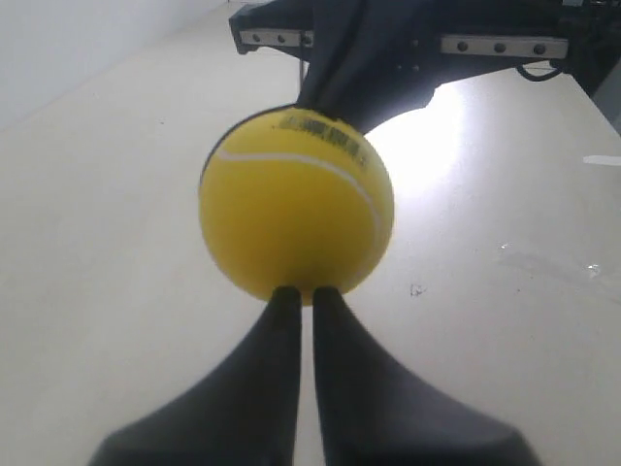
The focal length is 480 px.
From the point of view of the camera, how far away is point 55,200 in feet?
1.410

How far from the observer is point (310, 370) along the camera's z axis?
0.114 m

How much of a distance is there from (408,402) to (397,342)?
0.242 metres

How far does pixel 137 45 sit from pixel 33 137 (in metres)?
0.293

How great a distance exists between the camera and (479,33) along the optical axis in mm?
180

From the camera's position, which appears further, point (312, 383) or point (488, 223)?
point (488, 223)

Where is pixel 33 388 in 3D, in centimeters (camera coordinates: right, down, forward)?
(-15.6, 10.0, 27.3)

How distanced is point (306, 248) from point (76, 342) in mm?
235

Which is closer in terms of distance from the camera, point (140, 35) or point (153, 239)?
point (153, 239)

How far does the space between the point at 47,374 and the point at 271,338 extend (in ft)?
0.826

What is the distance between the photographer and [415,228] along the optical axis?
1.285 ft

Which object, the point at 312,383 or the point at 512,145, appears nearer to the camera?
the point at 312,383

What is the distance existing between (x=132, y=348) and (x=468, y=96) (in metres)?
0.510

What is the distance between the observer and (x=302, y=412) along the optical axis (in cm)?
26.1

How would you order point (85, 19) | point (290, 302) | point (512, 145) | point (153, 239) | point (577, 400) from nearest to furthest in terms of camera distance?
1. point (290, 302)
2. point (577, 400)
3. point (153, 239)
4. point (512, 145)
5. point (85, 19)

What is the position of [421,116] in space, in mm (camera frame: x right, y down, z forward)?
(136, -115, 576)

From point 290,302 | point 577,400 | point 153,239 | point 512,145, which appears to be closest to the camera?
point 290,302

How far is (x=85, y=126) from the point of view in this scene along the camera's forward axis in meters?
0.556

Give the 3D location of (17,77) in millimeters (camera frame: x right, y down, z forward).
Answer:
(-327, -151, 542)

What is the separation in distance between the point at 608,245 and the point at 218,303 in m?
0.298

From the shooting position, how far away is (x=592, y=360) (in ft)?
0.936

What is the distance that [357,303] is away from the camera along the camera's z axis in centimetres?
32.4

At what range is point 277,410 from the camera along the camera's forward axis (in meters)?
0.063
